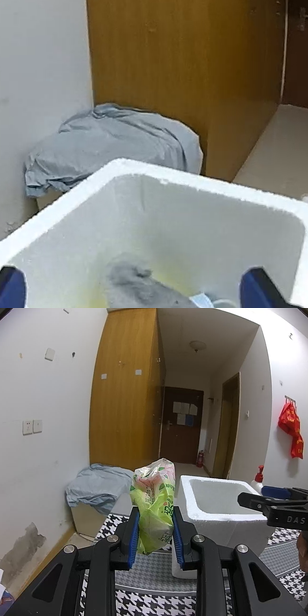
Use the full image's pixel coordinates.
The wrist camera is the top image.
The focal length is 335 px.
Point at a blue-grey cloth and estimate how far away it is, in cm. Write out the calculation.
Location: (115, 149)
Edges: (26, 157), (195, 132)
Size in pixels = √((195 − 26)² + (157 − 132)²) = 171 px
Real size ≈ 69.1 cm
Distance = focal length × real size / size in pixels = 335 × 69.1 / 171 = 135.4 cm
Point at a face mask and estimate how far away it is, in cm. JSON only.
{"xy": [214, 307], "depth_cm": 27.0}
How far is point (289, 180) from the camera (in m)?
2.02
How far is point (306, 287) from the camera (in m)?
0.15
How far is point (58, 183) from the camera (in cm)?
120.6
